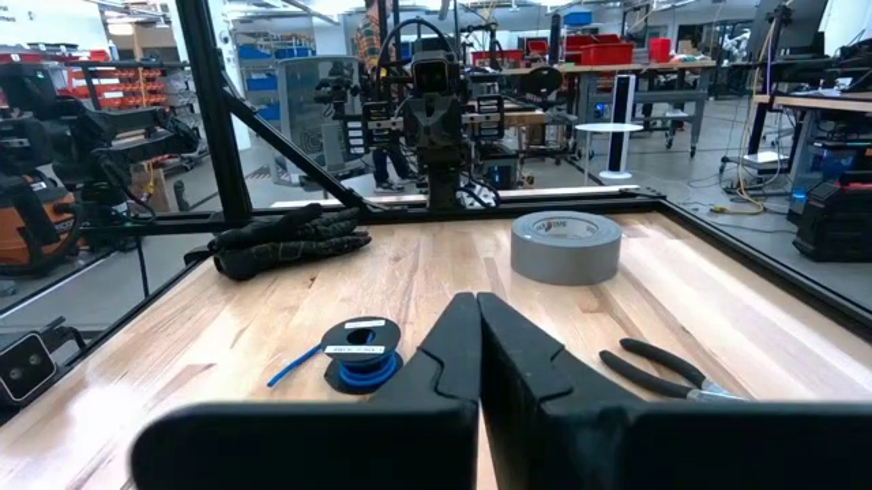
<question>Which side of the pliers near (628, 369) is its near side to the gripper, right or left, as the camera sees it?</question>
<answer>Left</answer>
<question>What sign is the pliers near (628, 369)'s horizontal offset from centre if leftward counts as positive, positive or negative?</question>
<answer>Negative</answer>
